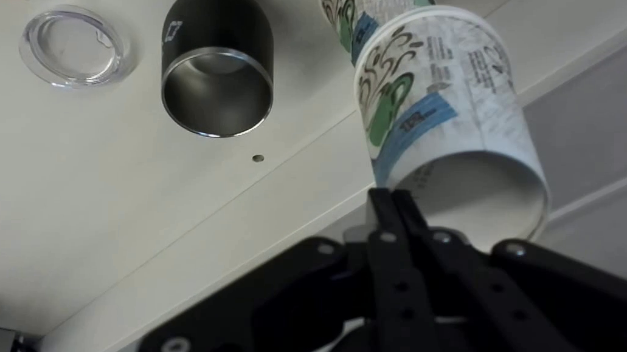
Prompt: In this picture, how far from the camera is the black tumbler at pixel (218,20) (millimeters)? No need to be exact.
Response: Approximately 317 millimetres

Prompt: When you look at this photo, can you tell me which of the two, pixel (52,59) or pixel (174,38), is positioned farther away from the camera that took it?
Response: Pixel (52,59)

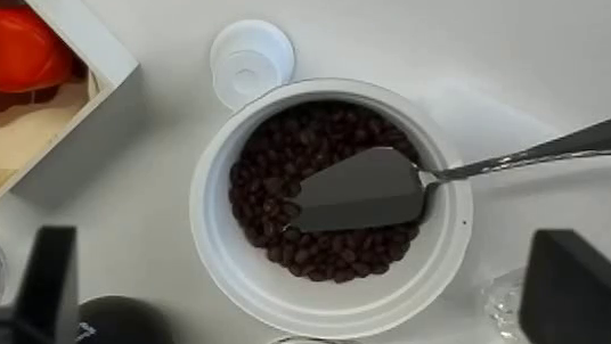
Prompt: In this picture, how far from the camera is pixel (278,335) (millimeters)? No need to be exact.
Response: Approximately 576 millimetres

